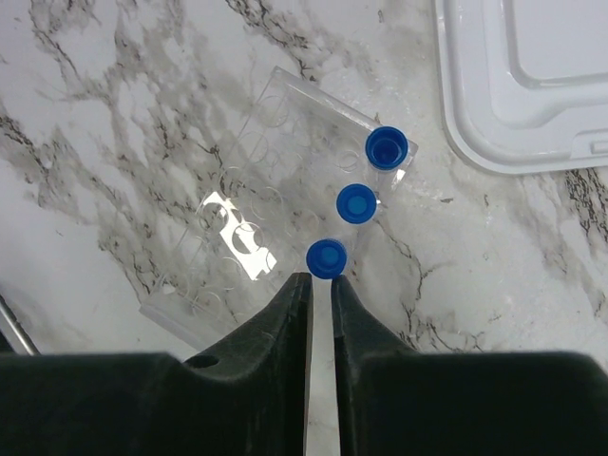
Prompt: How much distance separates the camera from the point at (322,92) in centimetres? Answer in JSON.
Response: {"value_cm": 21.8}

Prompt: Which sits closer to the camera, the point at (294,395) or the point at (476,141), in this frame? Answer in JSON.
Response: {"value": "point at (294,395)"}

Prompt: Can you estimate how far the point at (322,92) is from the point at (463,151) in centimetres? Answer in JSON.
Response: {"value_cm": 7.9}

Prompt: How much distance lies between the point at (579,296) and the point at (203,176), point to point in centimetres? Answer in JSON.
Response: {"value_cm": 20.6}

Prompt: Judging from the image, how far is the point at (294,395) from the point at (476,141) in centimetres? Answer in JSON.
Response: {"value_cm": 14.8}

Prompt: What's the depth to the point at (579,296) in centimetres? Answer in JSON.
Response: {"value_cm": 19.4}

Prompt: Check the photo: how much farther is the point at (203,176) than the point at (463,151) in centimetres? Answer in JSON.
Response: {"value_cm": 3.6}

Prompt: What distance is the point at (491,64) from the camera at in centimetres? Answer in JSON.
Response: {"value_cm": 19.0}

